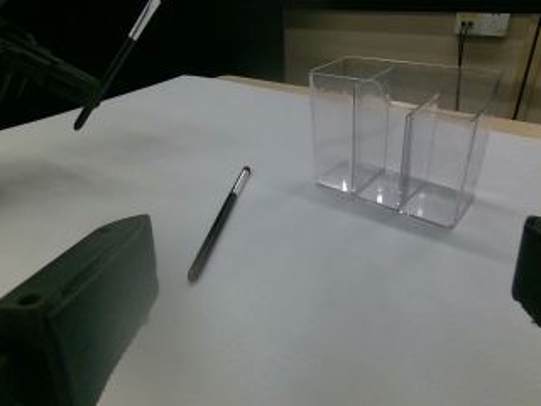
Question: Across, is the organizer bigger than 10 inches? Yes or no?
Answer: No.

